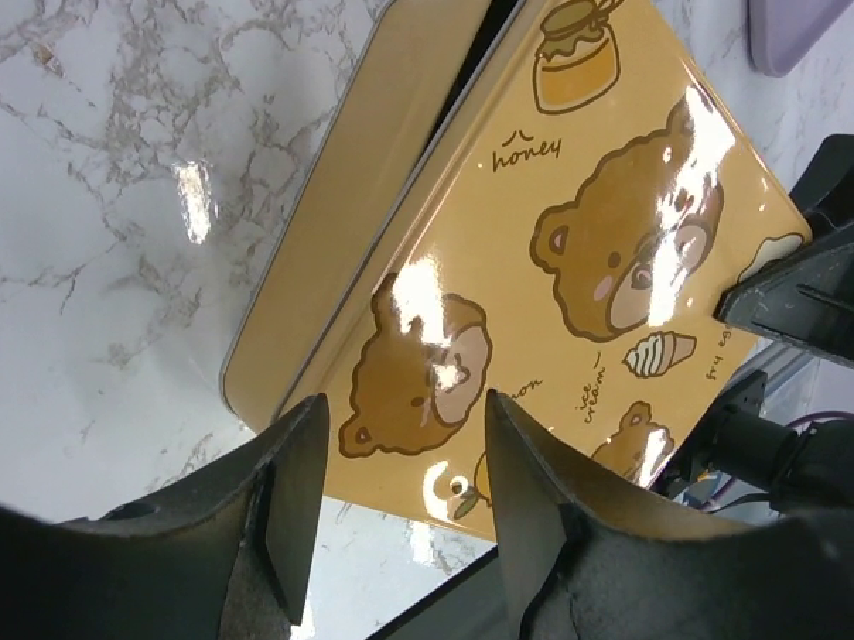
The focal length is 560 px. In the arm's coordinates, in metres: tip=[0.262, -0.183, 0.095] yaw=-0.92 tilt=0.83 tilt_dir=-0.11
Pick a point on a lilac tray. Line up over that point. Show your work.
Lilac tray: at (786, 24)
Where the gripper would land: (364, 385)
Gap right in the picture: about 0.405 m
Gap up in the picture: about 0.157 m
Picture right, in the arm's axes = (cos(yaw), sin(yaw)) = (cos(-0.92), sin(-0.92)) = (0.606, -0.796)
Picture up, in the arm's axes = (-sin(yaw), cos(yaw)) = (0.796, 0.606)
Move = gap right * picture right + gap up * picture up = 0.405 * (0.606, -0.796) + 0.157 * (0.796, 0.606) = (0.370, -0.227) m
New position = tip + move = (0.262, -0.183) + (0.370, -0.227) = (0.632, -0.410) m
Length of the move = sqrt(0.370^2 + (-0.227)^2) = 0.434 m
Lined up already (within 0.02 m)? 0.434 >= 0.02, so no
